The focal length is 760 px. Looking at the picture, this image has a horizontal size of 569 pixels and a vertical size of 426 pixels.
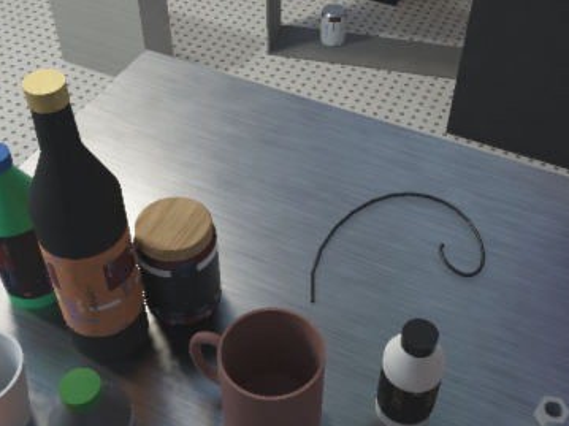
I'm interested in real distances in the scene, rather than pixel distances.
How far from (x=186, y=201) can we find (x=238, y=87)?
0.351 m

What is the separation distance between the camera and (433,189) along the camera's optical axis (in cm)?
89.9

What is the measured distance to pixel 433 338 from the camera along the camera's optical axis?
24.06 inches

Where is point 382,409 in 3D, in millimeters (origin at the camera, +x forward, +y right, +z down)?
(675, 88, 175)

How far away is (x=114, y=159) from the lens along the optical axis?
3.057 feet

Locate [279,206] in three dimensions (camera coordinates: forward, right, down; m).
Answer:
(0.877, -0.005, -0.007)

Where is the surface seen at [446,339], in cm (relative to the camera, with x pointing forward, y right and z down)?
(75.0, 16.1, 12.6)

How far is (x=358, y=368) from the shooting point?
0.728 m

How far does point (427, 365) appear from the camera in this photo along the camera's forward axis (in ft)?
2.027

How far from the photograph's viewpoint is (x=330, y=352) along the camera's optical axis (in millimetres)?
740

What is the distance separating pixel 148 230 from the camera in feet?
2.290

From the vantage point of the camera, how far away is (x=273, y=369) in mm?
714

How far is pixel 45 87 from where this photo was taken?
1.760 feet
